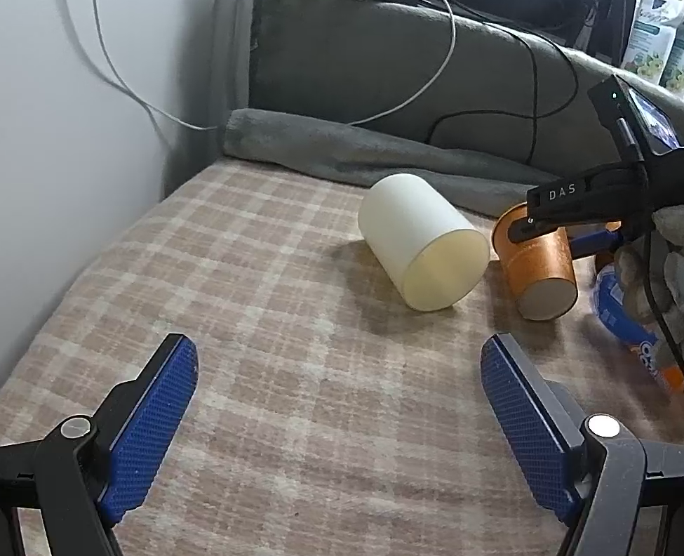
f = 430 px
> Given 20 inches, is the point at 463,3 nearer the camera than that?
No
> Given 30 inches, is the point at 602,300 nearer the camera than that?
Yes
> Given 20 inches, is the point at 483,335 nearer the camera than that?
Yes
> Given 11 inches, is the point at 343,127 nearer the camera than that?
No
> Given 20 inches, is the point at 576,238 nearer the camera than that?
Yes
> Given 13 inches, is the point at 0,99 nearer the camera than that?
Yes
